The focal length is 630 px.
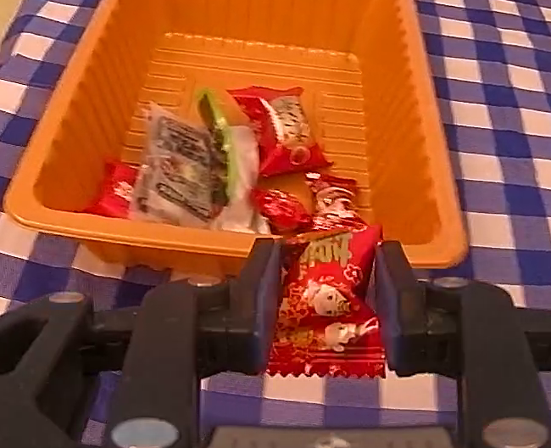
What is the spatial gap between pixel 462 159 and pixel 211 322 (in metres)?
0.350

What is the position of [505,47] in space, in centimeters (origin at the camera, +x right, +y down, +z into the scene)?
(19.8, -14.7, 50.3)

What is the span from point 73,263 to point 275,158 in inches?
5.26

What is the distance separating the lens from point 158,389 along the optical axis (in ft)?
0.245

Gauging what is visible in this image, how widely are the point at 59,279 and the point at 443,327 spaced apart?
0.894ft

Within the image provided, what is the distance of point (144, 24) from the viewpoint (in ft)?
1.436

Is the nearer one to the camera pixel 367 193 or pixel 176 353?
pixel 176 353

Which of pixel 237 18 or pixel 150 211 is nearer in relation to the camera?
pixel 150 211

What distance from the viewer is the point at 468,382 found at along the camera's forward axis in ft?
0.243

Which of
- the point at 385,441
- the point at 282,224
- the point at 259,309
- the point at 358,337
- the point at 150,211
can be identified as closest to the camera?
the point at 385,441

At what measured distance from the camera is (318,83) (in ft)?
1.498

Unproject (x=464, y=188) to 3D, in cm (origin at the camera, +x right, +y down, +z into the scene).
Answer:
(12.3, -2.1, 40.1)

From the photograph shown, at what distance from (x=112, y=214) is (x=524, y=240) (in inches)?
9.66

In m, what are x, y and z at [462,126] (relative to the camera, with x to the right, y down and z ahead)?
(0.134, -0.068, 0.438)

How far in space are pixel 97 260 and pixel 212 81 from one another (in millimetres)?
172

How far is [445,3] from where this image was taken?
0.544 metres

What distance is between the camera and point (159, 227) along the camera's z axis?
0.282 meters

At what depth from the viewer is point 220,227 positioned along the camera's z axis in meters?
0.335

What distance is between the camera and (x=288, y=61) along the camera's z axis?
1.540 feet

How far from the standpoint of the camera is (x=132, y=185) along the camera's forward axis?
346mm

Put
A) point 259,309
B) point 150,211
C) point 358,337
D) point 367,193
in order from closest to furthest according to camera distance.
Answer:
point 259,309, point 358,337, point 150,211, point 367,193

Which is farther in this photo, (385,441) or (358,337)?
(358,337)

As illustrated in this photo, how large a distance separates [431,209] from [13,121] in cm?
27.7
